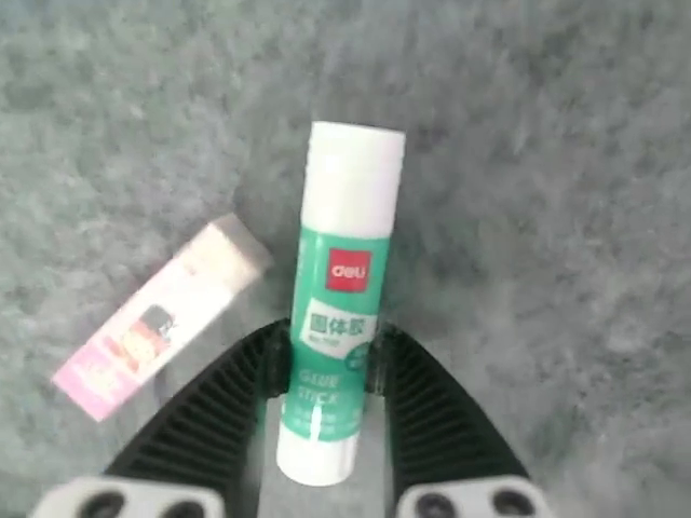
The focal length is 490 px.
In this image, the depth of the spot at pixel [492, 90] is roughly 138 mm.
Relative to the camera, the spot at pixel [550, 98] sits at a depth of 137 mm.
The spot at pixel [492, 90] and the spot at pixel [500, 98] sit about 3 mm from each other.
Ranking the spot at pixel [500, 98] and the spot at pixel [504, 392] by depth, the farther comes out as the spot at pixel [504, 392].
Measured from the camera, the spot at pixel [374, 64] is 141 mm away.
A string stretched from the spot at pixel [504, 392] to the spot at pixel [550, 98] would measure 91 mm.
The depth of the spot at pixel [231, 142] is 152 mm.
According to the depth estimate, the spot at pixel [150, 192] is 159 mm from the camera.
